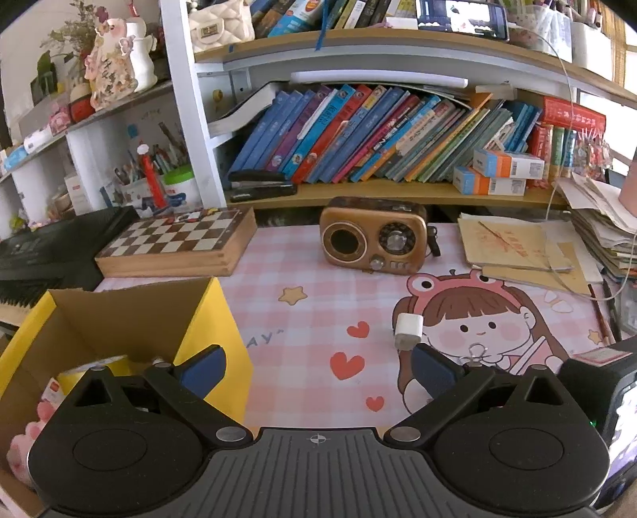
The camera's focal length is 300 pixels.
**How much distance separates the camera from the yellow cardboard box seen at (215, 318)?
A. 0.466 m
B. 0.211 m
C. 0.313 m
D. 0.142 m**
B

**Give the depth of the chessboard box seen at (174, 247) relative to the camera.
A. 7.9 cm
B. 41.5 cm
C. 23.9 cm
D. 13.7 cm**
B

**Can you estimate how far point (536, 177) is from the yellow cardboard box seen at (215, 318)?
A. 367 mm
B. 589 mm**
B

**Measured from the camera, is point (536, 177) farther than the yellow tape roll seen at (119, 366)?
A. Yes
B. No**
A

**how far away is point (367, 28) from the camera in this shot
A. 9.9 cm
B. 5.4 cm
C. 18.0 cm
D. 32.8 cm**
D

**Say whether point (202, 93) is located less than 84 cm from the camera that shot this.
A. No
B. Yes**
B

